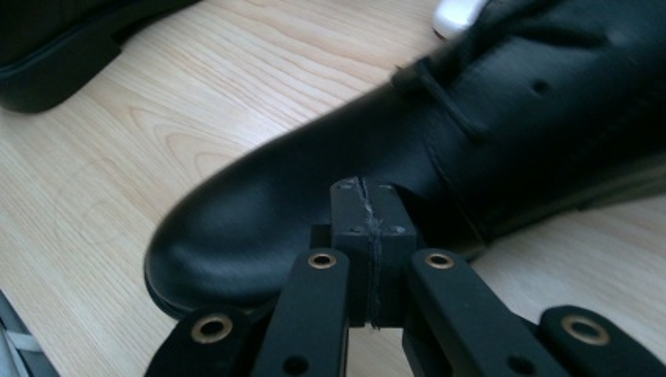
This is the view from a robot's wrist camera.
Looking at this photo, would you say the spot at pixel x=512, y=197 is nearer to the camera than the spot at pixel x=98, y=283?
yes

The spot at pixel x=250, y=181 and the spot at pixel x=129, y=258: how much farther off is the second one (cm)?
roughly 6.7 cm

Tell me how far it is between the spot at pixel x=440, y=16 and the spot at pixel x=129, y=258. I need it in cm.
roughly 22.5 cm

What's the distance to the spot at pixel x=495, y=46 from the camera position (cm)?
roughly 9.4 cm

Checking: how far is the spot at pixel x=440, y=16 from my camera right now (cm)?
roughly 19.8 cm

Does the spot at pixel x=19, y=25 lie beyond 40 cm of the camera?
no

